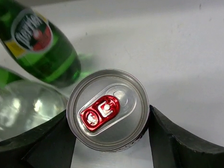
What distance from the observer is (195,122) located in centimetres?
24.7

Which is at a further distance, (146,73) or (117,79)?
(146,73)

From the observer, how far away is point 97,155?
0.837 ft

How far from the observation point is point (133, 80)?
0.118 meters

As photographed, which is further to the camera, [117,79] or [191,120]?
[191,120]

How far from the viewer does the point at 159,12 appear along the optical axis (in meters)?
0.311

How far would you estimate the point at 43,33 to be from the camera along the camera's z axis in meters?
0.198

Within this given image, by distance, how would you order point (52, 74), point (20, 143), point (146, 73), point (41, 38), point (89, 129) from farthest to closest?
1. point (146, 73)
2. point (52, 74)
3. point (41, 38)
4. point (89, 129)
5. point (20, 143)

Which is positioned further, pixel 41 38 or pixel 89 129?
pixel 41 38

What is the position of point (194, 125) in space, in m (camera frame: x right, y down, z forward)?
(0.112, 0.056, 0.246)

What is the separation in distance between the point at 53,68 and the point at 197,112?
0.198 m

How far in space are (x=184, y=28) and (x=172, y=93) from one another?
109 millimetres

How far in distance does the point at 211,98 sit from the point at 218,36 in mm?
100

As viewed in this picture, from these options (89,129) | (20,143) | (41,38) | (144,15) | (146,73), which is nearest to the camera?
(20,143)

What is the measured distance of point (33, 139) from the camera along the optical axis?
0.083 meters

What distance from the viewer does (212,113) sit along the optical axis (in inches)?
9.70

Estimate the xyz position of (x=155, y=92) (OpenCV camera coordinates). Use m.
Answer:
(0.063, 0.013, 0.269)

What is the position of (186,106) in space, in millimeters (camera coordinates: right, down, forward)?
(103, 32, 255)

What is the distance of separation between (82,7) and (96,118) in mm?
281

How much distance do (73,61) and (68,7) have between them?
0.462 feet

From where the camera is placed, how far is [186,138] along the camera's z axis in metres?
0.082

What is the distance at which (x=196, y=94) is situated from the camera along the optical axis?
258 millimetres

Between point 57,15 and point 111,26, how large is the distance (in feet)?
0.348
